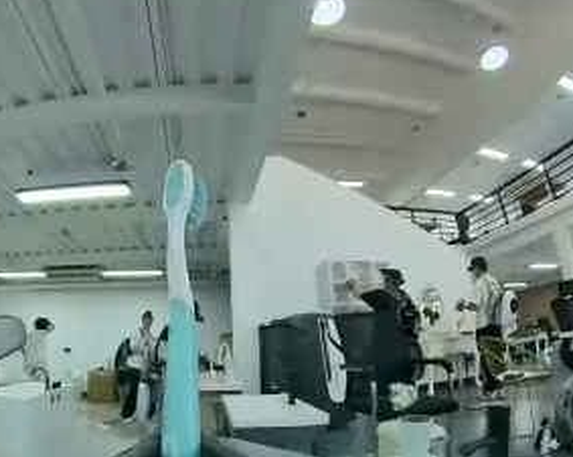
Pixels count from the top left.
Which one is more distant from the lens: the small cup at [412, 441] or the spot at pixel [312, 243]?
the spot at pixel [312, 243]
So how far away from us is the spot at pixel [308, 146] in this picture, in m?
7.71 m
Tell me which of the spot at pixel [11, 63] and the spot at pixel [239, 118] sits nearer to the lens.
the spot at pixel [11, 63]
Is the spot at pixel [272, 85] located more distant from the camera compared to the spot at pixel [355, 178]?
no
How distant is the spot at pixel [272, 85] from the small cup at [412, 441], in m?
1.94 m
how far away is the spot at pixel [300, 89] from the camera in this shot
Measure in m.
6.26 m
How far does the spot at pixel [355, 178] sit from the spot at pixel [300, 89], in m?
2.92 m
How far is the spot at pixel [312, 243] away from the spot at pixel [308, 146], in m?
4.21 m
